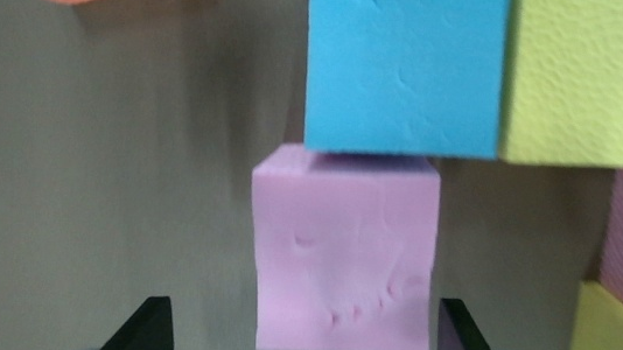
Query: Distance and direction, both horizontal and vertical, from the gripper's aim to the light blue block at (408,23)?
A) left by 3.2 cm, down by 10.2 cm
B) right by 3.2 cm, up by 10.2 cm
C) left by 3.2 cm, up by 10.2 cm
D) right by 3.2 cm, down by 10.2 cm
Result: B
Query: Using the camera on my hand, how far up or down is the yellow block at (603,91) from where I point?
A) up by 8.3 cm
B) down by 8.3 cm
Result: A
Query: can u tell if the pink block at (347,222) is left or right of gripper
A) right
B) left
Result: A
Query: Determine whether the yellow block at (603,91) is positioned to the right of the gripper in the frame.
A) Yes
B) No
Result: A
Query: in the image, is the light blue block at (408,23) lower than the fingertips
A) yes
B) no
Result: B
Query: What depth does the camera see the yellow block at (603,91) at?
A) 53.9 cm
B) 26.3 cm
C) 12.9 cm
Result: C
